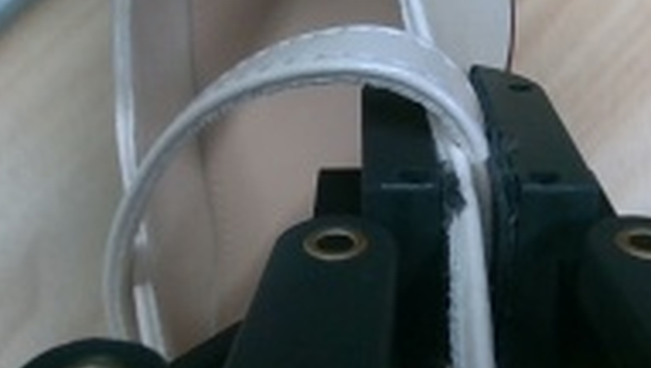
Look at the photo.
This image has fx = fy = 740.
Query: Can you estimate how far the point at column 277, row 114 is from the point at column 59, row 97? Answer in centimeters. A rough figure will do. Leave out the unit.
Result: 6
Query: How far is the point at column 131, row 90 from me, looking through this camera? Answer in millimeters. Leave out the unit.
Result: 187
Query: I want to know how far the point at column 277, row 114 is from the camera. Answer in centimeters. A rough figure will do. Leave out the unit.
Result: 19
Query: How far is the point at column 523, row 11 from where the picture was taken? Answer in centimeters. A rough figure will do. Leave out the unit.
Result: 19
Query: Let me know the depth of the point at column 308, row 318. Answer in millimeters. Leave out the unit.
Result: 68
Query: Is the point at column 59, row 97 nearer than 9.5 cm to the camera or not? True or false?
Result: False.
